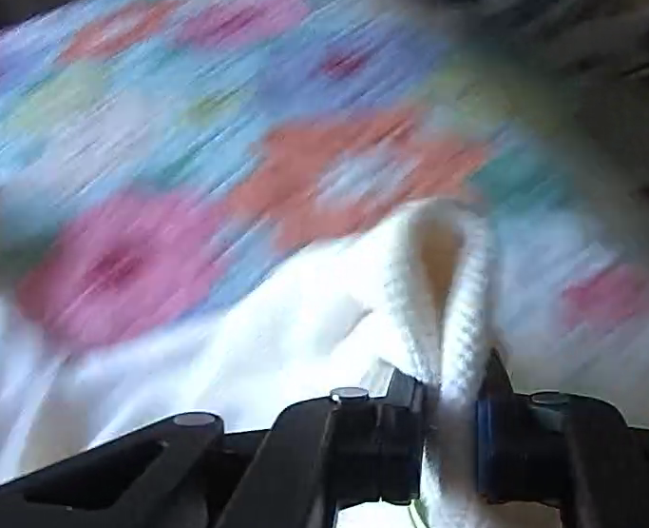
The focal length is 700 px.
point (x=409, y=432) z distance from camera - 4 inches
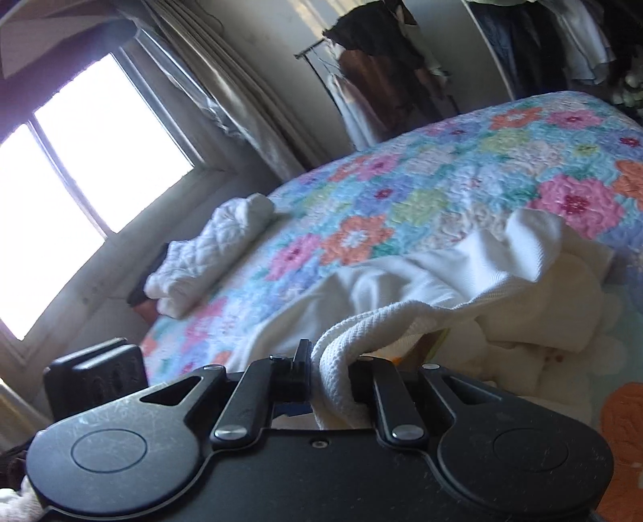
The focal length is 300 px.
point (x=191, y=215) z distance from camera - 58 inches
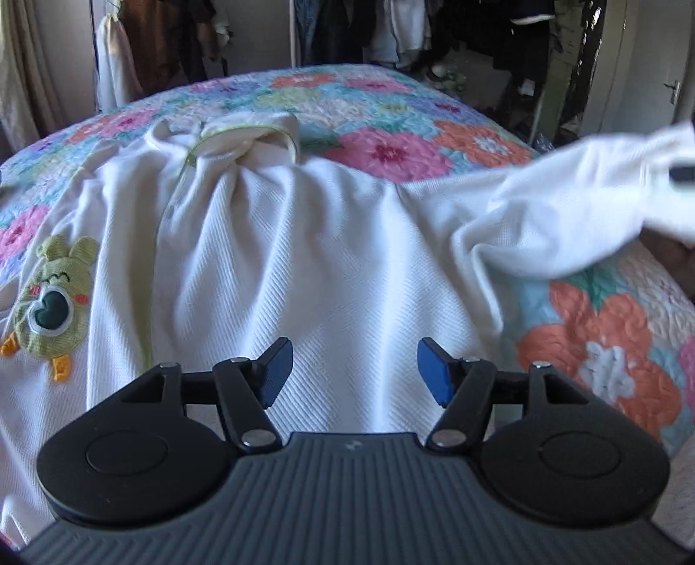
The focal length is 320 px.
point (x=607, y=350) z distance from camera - 8 inches
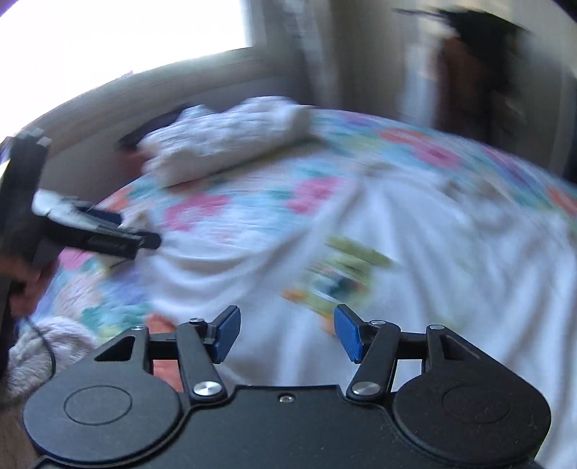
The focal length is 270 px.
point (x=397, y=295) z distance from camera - 12 inches
